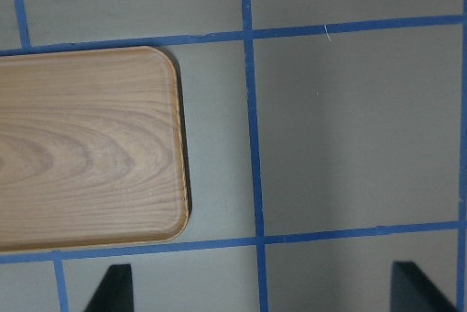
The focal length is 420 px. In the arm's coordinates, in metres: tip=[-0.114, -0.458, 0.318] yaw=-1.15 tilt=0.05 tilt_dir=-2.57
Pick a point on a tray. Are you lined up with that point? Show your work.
Tray: pixel (57, 151)
Spot straight below the gripper: (234, 127)
Offset right in the picture ≈ -0.203 m
Offset up in the picture ≈ -0.025 m
Picture right, in the arm's axes = (cos(yaw), sin(yaw)) = (cos(-1.15), sin(-1.15)) = (0.408, -0.913)
Picture up, in the arm's axes = (-sin(yaw), cos(yaw)) = (0.913, 0.408)
Move = offset right * picture right + offset up * picture up = -0.203 * (0.408, -0.913) + (-0.025) * (0.913, 0.408) = (-0.106, 0.175) m
Goal = tip + move = (-0.114, -0.458) + (-0.106, 0.175) = (-0.220, -0.283) m
Distance to move = sqrt((-0.106)^2 + 0.175^2) = 0.205 m
Lined up (within 0.02 m)? 0.205 >= 0.02, so no
